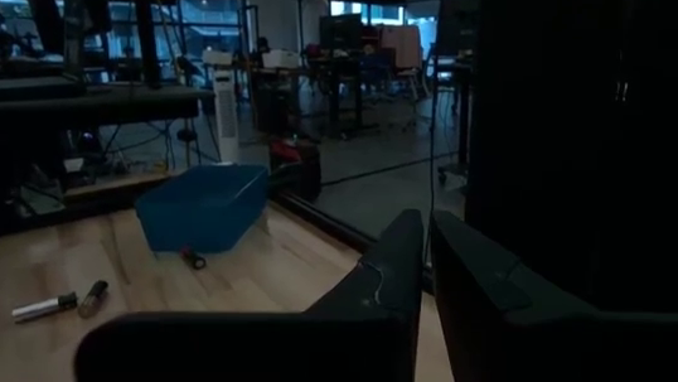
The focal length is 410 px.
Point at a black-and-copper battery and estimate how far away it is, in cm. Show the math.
Position in the image: (91, 305)
Endpoints: (83, 316), (104, 281)
Size in pixels = √((104 - 83)² + (316 - 281)²) = 41 px
Physical size ≈ 4.1 cm
Distance = focal length × physical size / size in pixels = 410 × 4.1 / 41 = 41.0 cm
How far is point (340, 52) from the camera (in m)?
4.669
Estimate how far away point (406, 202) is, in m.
2.886
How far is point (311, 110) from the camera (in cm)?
493.4
